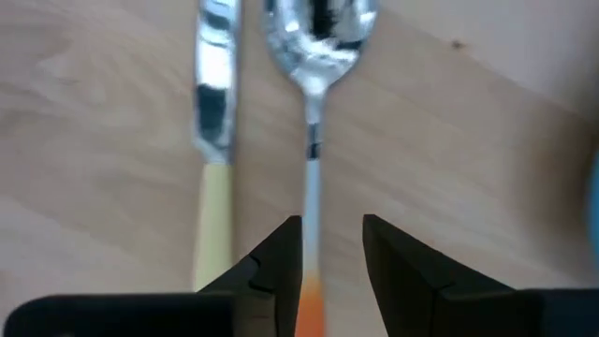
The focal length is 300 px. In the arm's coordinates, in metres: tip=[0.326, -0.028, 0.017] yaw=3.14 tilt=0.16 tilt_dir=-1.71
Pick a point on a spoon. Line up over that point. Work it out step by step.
Spoon: at (314, 139)
Spot straight below the gripper: (323, 202)
Gap right in the image ≈ -0.004 m
Gap up in the image ≈ 0.028 m
Image right, in the arm's axes = (cos(yaw), sin(yaw)) = (cos(3.14), sin(3.14)) = (-1.000, 0.002)
Image up, in the arm's axes = (-sin(yaw), cos(yaw)) = (-0.002, -1.000)
Move = gap right * image right + gap up * image up = -0.004 * (-1.000, 0.002) + 0.028 * (-0.002, -1.000) = (0.004, -0.028) m
Target = tip + move = (0.326, -0.028) + (0.004, -0.028) = (0.330, -0.056) m
Distance to move = sqrt(0.004^2 + (-0.028)^2) = 0.028 m
Lined up before moving (within 0.02 m)? 0.028 >= 0.02, so no
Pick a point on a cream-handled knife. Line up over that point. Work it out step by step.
Cream-handled knife: at (213, 188)
Spot straight below the gripper: (323, 202)
Gap right in the image ≈ -0.047 m
Gap up in the image ≈ 0.008 m
Image right, in the arm's axes = (cos(yaw), sin(yaw)) = (cos(3.14), sin(3.14)) = (-1.000, 0.002)
Image up, in the arm's axes = (-sin(yaw), cos(yaw)) = (-0.002, -1.000)
Move = gap right * image right + gap up * image up = -0.047 * (-1.000, 0.002) + 0.008 * (-0.002, -1.000) = (0.047, -0.008) m
Target = tip + move = (0.326, -0.028) + (0.047, -0.008) = (0.373, -0.036) m
Distance to move = sqrt(0.047^2 + (-0.008)^2) = 0.048 m
Lined up before moving (within 0.02 m)? 0.048 >= 0.02, so no
